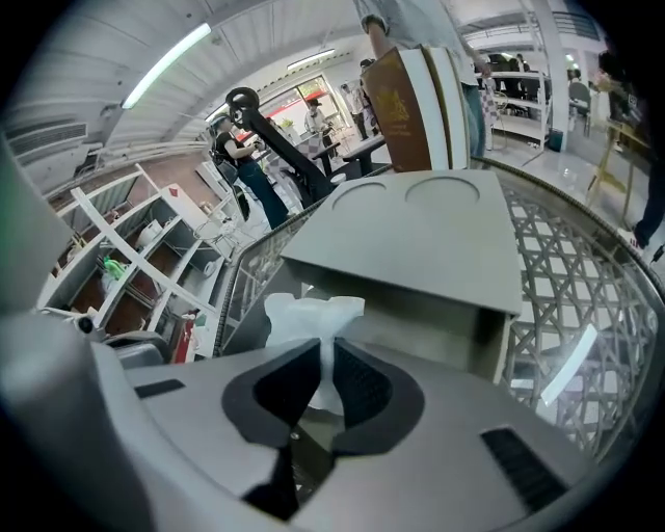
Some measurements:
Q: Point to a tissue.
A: (312, 318)
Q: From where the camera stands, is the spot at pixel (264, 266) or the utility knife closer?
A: not in this picture
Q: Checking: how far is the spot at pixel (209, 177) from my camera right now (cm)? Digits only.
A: 331.3
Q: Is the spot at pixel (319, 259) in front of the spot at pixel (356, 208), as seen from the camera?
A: yes
